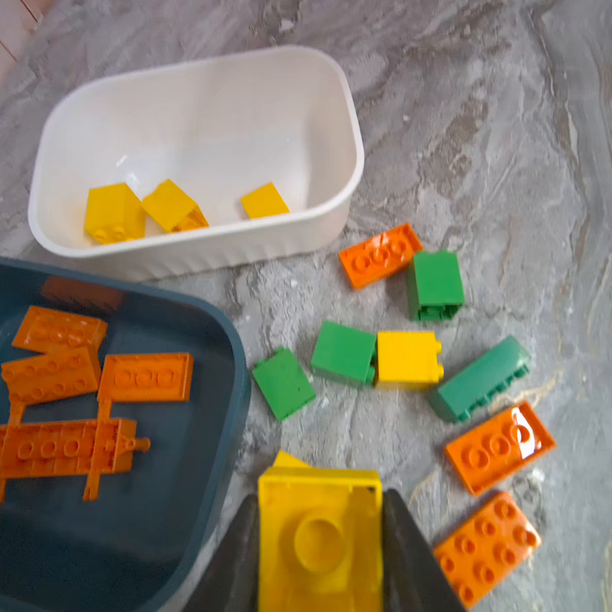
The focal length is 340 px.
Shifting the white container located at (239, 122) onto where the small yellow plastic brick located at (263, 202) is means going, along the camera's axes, 0.029 meters right, 0.085 meters down and 0.038 meters back.
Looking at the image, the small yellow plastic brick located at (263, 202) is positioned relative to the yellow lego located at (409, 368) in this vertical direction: up.
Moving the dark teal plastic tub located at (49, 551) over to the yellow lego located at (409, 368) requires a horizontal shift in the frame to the right.
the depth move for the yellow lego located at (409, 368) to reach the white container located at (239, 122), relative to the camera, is farther
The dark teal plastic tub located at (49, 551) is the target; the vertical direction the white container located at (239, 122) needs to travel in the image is down.
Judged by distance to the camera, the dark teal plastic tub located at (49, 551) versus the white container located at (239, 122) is closer.
